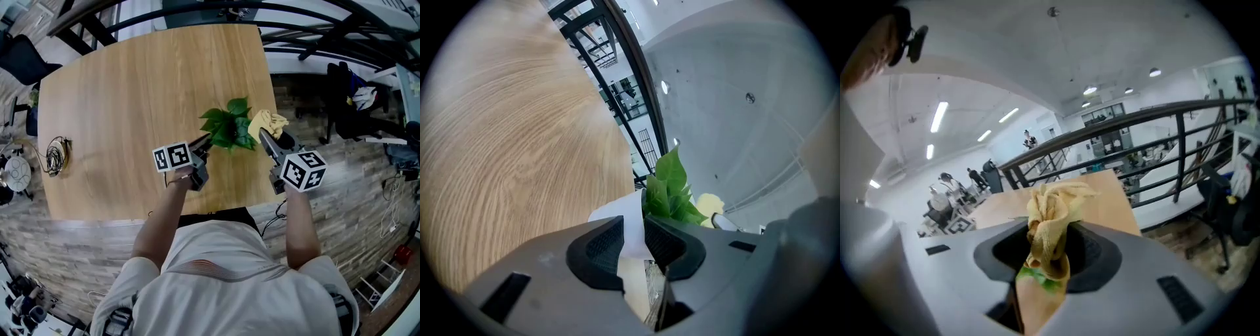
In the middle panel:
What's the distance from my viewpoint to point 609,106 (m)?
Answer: Approximately 6.537 m
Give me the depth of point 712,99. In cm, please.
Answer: Approximately 238.2 cm
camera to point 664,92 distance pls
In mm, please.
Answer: Approximately 3078 mm
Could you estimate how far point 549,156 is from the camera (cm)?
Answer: Approximately 11.5 cm
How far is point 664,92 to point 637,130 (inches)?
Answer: Approximately 175.3 in
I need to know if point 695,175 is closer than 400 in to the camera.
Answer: Yes
